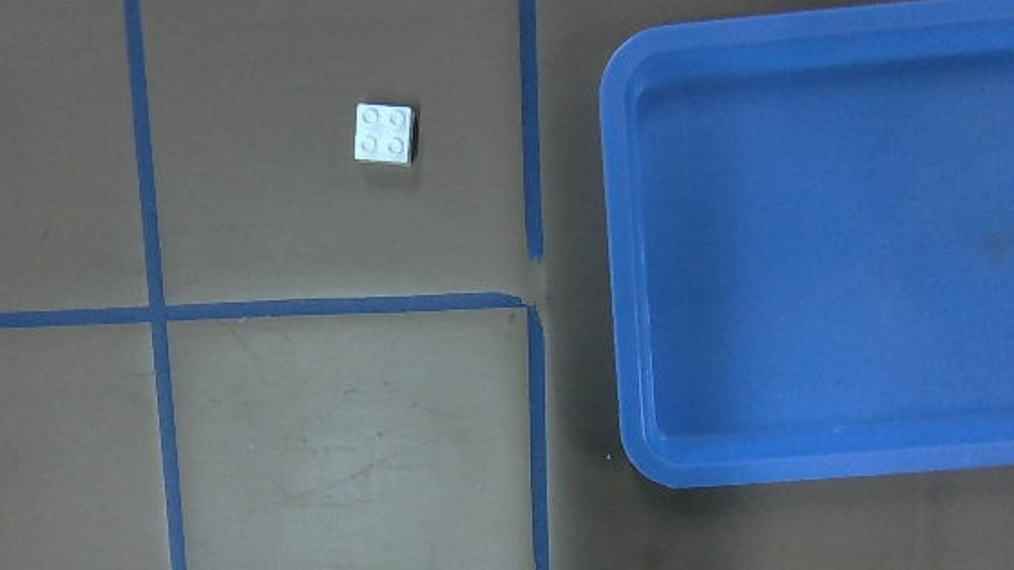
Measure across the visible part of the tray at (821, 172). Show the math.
Actual span ≈ 26.3 cm
Edges: (815, 12), (844, 474)
Span in the image = sqrt((844 - 815)^2 + (474 - 12)^2) = 463 px
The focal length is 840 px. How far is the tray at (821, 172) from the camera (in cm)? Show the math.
Depth = focal length * actual span / span in the image = 840 * 26.3 / 463 = 47.7 cm
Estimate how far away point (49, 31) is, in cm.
51.8
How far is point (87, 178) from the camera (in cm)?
52.9
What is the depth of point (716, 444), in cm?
52.3
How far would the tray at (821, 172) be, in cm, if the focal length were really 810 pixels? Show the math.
Depth = focal length * actual span / span in the image = 810 * 26.3 / 463 = 46.0 cm
